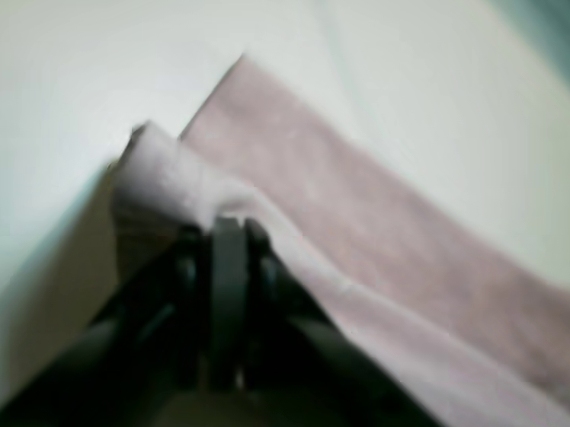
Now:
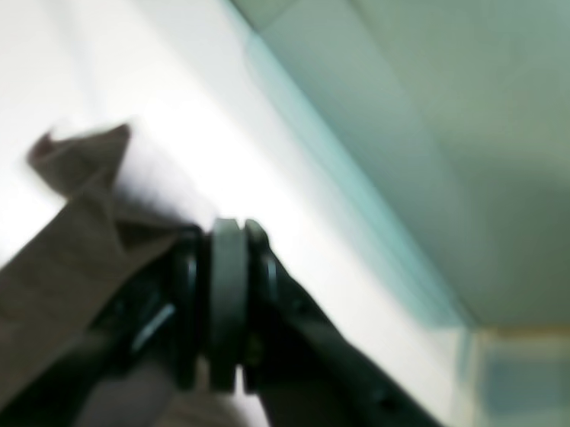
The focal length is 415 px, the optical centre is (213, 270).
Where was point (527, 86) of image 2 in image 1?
out of view
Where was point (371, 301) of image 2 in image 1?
out of view
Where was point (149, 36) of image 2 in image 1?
out of view
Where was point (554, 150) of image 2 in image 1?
out of view
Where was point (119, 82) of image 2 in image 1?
out of view
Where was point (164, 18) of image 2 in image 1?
out of view
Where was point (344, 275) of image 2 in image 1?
out of view
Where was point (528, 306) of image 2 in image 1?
out of view
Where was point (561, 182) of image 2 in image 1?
out of view
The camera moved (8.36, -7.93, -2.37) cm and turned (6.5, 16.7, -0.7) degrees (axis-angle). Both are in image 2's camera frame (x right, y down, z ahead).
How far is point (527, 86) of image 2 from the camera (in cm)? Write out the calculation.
Same point in image 1: out of view, so can't triangulate
Depth by eye ≈ 45.8 cm
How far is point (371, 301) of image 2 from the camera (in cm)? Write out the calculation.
Same point in image 1: out of view, so can't triangulate
Depth by eye ≈ 55.0 cm
